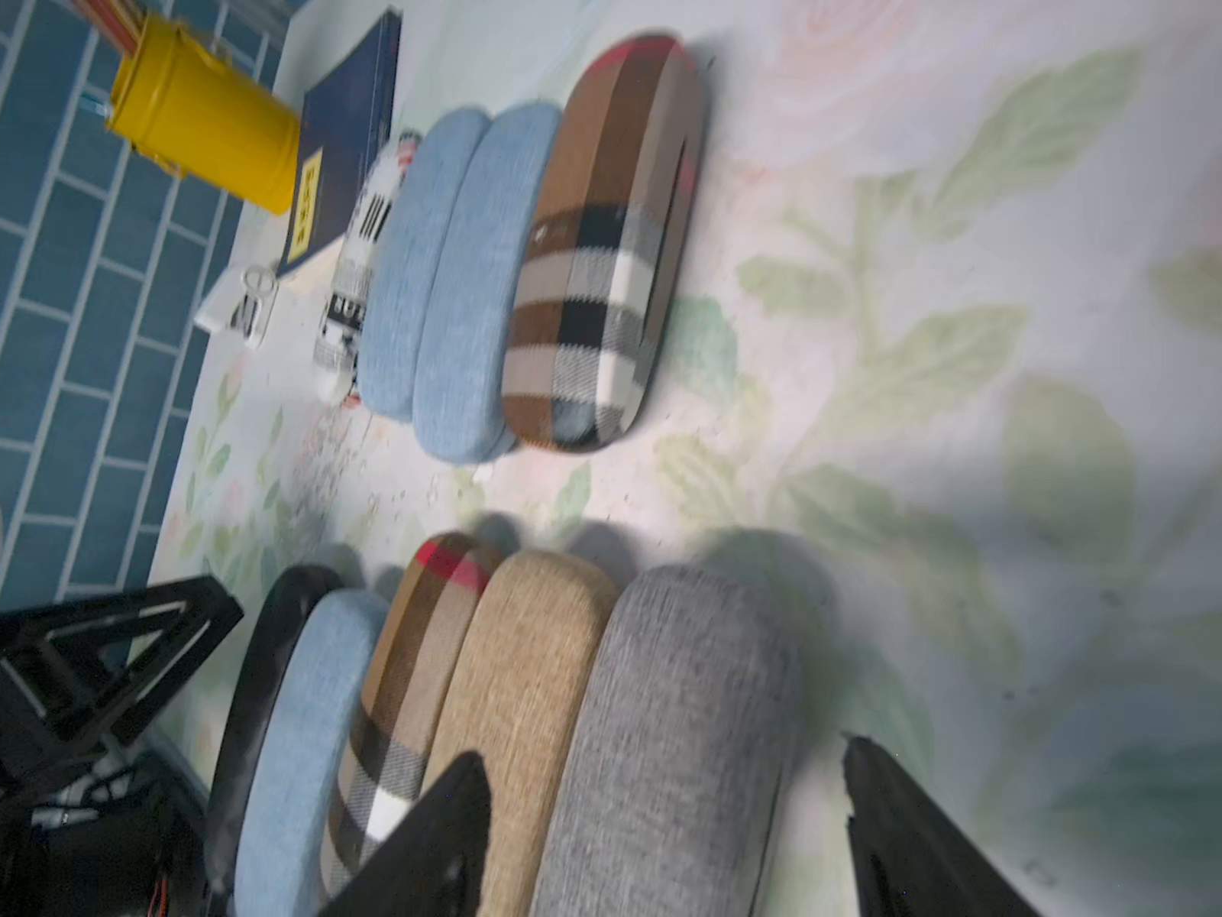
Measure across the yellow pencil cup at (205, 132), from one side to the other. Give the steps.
Real size ≈ 9.4 cm
Edge pixels: (182, 172), (242, 72)
Size in pixels = √((242 - 182)² + (172 - 72)²) = 117 px
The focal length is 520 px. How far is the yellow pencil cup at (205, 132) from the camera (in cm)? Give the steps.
Depth = focal length · real size / size in pixels = 520 · 9.4 / 117 = 41.8 cm
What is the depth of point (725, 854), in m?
0.13
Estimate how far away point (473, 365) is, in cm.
21.8
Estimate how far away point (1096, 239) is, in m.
0.14
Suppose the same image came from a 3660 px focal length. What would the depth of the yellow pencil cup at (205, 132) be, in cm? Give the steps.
Depth = focal length · real size / size in pixels = 3660 · 9.4 / 117 = 294.1 cm
